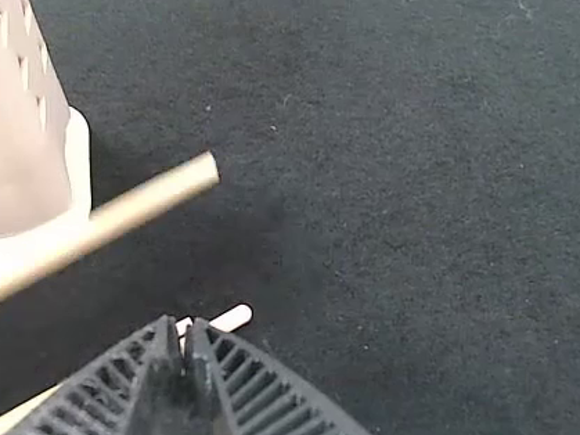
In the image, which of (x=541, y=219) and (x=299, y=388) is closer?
(x=299, y=388)

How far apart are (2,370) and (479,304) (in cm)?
15.0

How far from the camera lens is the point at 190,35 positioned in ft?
0.893

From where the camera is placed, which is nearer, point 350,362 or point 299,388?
point 299,388

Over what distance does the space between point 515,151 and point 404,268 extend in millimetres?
62

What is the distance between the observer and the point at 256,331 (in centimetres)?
19.4

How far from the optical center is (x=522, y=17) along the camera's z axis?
0.268 m

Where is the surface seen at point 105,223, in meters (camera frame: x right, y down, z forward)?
(-0.065, 0.002, 0.218)

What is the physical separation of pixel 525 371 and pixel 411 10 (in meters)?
0.158

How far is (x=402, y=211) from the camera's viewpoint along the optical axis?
217 mm

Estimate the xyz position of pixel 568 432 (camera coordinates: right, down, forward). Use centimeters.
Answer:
(7.4, 5.8, 17.6)

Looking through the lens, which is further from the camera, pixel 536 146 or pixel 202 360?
pixel 536 146

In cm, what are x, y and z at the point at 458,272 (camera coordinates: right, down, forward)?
(5.3, 1.7, 20.4)

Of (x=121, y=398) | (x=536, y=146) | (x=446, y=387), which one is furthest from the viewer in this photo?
(x=536, y=146)

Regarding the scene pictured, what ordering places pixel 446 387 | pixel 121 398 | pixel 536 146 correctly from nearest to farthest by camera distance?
pixel 121 398, pixel 446 387, pixel 536 146

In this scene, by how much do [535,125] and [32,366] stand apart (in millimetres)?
191

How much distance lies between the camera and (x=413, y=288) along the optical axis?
0.201 meters

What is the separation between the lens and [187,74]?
259 mm

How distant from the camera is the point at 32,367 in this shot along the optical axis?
0.620 ft

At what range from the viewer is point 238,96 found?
0.250m

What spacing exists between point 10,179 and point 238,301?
81 mm

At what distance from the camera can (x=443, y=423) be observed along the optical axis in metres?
0.177
